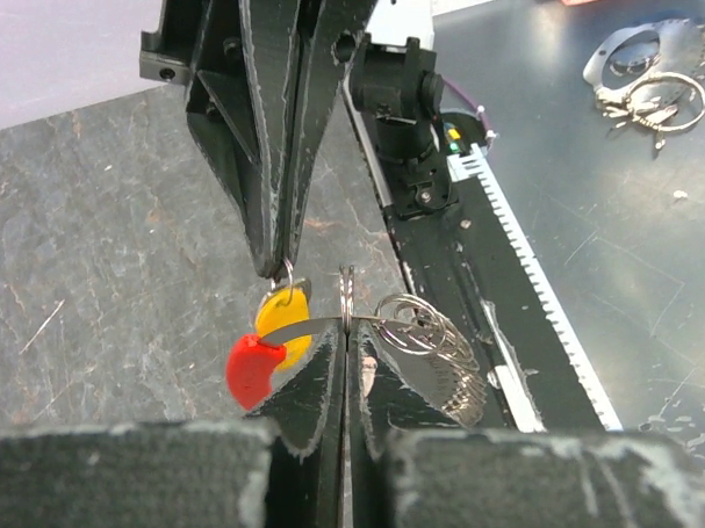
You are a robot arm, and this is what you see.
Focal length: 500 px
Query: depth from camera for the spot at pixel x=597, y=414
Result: 411 millimetres from the camera.
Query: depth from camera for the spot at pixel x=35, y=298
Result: 562 millimetres from the camera.
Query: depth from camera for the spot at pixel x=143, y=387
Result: 485 millimetres from the camera.
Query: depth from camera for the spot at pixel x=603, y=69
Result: 626 millimetres from the camera.
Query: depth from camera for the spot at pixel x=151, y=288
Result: 547 millimetres from the camera.
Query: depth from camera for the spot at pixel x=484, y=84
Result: 650 millimetres from the camera.
